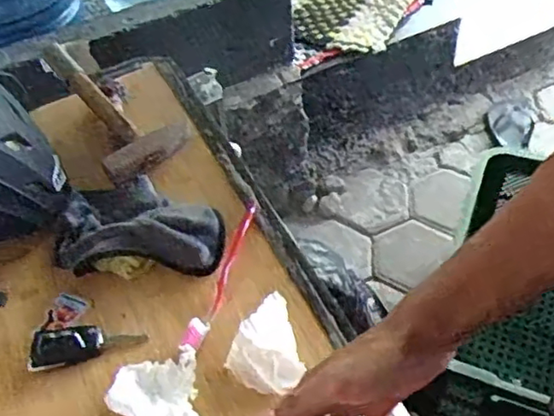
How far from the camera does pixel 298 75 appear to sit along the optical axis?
1417 millimetres

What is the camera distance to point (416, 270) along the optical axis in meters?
1.492

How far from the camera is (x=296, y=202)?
1622mm

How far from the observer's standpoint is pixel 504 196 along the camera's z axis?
4.329ft

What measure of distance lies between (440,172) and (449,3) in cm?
45.8

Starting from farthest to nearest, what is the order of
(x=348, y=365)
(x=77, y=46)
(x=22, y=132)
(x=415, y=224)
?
(x=415, y=224) → (x=77, y=46) → (x=22, y=132) → (x=348, y=365)

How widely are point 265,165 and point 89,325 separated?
888 millimetres

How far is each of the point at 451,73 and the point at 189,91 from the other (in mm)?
1108

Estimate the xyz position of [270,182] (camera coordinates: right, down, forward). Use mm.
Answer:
(-17, -63, 1526)

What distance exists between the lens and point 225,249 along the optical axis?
2.169 feet

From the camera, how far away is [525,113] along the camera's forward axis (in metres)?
1.773

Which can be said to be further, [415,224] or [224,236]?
[415,224]

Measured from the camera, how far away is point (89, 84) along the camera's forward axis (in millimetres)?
780

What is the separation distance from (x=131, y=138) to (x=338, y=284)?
0.406m

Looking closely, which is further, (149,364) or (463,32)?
(463,32)

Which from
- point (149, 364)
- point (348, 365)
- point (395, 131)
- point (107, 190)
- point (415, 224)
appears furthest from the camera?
point (395, 131)

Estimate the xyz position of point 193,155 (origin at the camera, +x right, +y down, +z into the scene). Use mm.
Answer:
(-103, -65, 765)

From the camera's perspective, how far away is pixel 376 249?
60.71 inches

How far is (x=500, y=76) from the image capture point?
72.31 inches

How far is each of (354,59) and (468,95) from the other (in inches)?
17.52

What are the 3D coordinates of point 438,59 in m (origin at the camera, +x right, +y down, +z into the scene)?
(0.439, -0.404, 1.688)

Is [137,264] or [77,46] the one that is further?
[77,46]

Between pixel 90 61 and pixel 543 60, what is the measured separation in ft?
4.505
